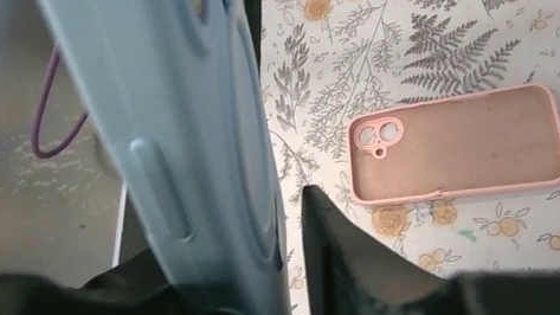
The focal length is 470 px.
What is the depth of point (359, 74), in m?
0.407
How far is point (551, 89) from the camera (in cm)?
33.3
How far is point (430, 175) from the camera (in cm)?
34.8
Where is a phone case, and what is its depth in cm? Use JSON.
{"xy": [493, 141], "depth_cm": 33.6}
